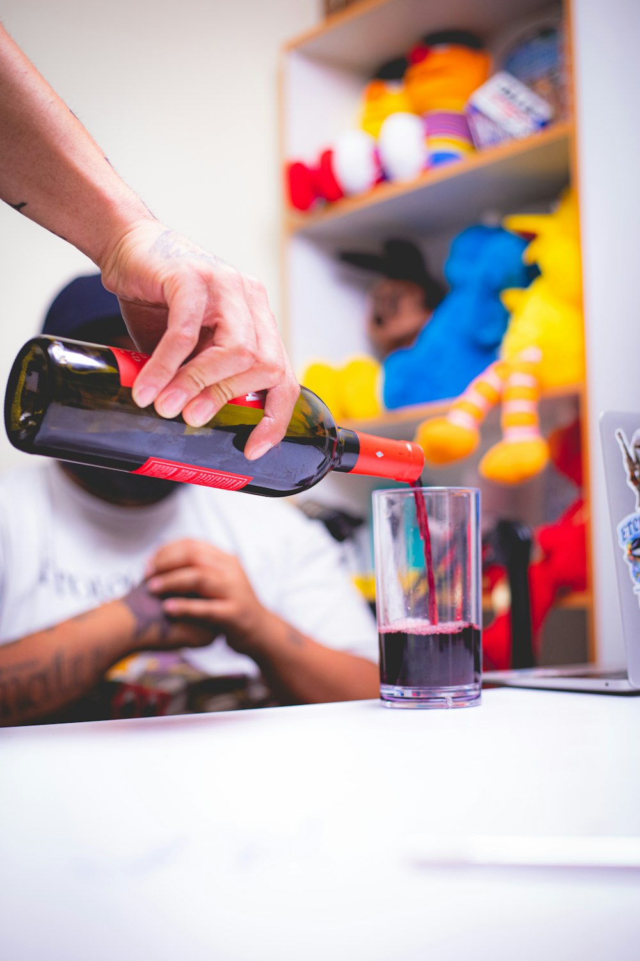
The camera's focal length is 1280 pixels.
Query: check: width of the tall clear glass near <429, 595> < 0.06 meters? Reply YES or NO.
Result: NO
Query: The wine bottle near <166, 449>: how wide?
Result: The wine bottle near <166, 449> is approximately 0.09 meters in width.
Query: Guess the length of the tall clear glass near <429, 595>.
Result: The real-world length of the tall clear glass near <429, 595> comes to approximately 0.17 meters.
Query: Roughly how long would you say the wine bottle near <166, 449> is?
Result: The length of the wine bottle near <166, 449> is about 0.29 meters.
Query: Can you estimate how far the black cap near <399, 266> is from the tall clear glass near <429, 595>?
Result: distance from the tall clear glass near <429, 595> to the black cap near <399, 266> is roughly 0.91 meters
